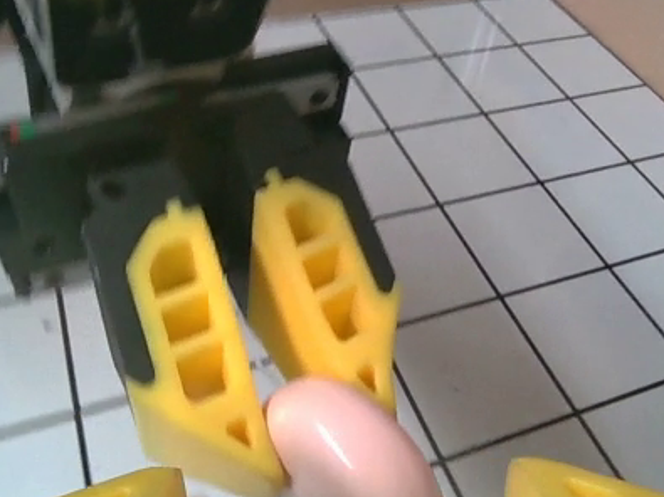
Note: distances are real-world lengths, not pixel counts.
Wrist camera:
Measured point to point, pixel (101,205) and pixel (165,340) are 33 mm apart.
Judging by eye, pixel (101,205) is 143 mm from the camera.
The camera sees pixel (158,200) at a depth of 146 mm.
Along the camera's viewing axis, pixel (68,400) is 405 mm out.
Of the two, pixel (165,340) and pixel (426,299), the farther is pixel (426,299).
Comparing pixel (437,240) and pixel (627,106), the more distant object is pixel (627,106).
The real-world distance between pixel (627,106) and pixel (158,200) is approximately 636 mm.
